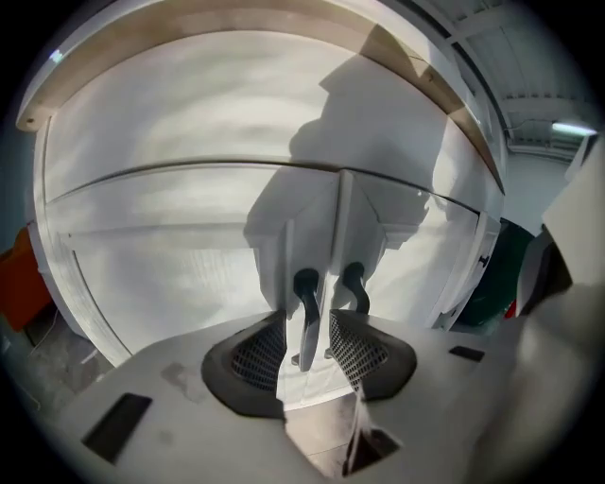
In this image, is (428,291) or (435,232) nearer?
(435,232)

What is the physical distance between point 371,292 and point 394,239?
0.052m

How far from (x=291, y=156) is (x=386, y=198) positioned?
69 mm

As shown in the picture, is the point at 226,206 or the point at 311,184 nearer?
the point at 226,206

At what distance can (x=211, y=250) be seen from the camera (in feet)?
0.296

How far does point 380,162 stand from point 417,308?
0.701 feet

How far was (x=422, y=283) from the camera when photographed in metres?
0.145

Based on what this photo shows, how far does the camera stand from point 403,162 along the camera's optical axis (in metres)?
0.082

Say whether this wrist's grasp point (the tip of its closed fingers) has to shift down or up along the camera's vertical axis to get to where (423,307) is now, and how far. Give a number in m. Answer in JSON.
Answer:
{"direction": "down", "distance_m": 0.051}

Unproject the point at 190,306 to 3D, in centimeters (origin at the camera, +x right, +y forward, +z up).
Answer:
(-8.2, 8.2, -4.7)

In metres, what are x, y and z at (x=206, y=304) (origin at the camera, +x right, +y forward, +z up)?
(-0.069, 0.085, -0.045)

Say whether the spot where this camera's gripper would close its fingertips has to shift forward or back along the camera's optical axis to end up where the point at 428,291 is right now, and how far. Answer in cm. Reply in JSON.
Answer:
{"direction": "forward", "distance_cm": 5.1}

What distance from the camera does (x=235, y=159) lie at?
0.198 ft

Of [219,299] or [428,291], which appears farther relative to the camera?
[428,291]

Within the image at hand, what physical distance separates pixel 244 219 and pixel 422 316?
0.981 feet

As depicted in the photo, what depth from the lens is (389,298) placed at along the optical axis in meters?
0.134

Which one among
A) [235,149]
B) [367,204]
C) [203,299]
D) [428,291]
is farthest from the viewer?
[428,291]

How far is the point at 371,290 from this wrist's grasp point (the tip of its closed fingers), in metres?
0.055

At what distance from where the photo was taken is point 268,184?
0.069m

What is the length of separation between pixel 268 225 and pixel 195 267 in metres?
0.054

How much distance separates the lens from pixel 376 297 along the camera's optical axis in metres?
0.126

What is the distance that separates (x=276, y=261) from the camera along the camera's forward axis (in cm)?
10.1

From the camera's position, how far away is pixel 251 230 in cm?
9.3

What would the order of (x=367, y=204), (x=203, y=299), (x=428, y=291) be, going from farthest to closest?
(x=428, y=291) > (x=367, y=204) > (x=203, y=299)

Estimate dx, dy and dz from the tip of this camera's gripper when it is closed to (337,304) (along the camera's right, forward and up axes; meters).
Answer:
(0.023, 0.013, -0.004)

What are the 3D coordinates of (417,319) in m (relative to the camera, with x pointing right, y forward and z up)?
(0.193, 0.189, -0.134)

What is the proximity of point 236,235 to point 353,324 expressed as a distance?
9.7cm
